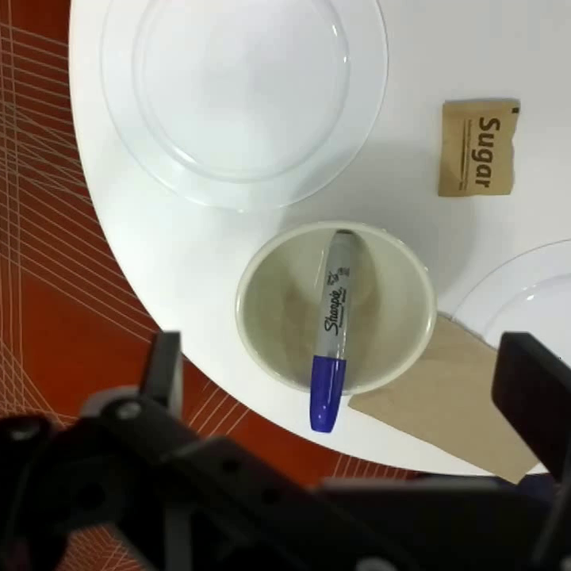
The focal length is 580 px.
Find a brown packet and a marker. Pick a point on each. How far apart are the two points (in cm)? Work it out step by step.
Brown packet: at (478, 121), depth ≈ 37.5 cm
Marker: at (334, 312), depth ≈ 40.6 cm
Difference in the image plane ≈ 15.2 cm
Depth difference = 40.6 − 37.5 = 3.1 cm
Total distance = √(difference in the image plane² + depth difference²) = √(15.2² + 3.1²) = 15.5 cm
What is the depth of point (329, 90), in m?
0.377
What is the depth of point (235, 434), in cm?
82.1
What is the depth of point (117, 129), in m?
0.398
